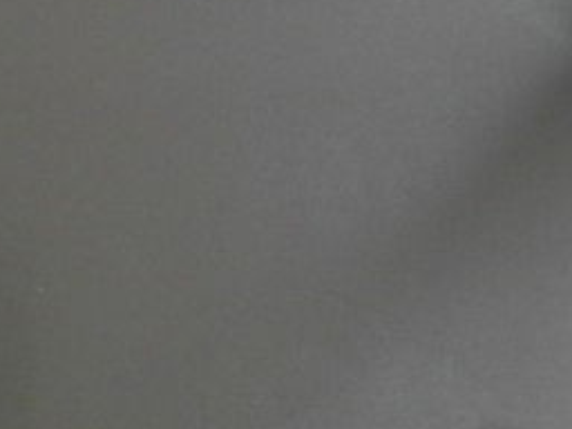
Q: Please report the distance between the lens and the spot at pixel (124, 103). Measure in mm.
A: 358
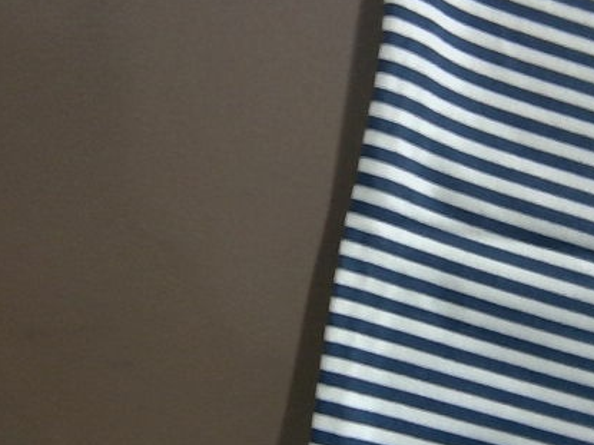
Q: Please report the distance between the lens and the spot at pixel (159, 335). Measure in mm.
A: 151
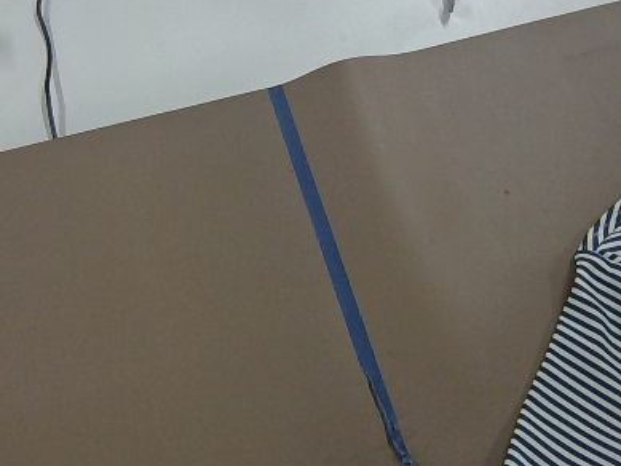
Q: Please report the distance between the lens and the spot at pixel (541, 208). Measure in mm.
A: 472
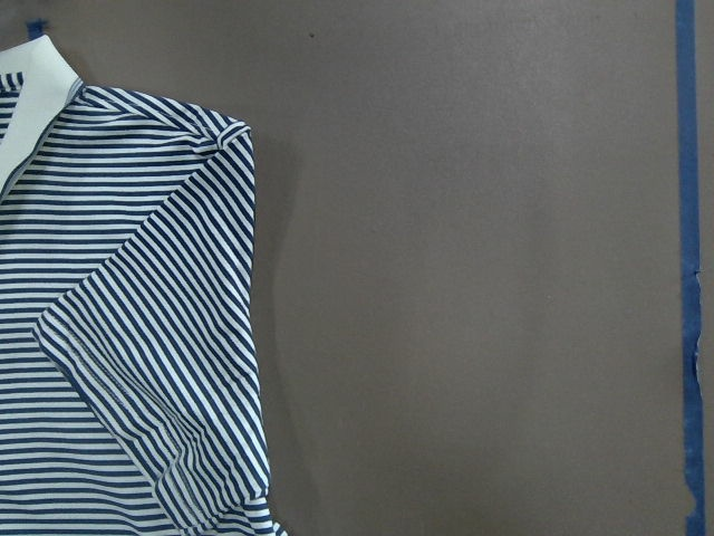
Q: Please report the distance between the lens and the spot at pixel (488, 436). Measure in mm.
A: 294
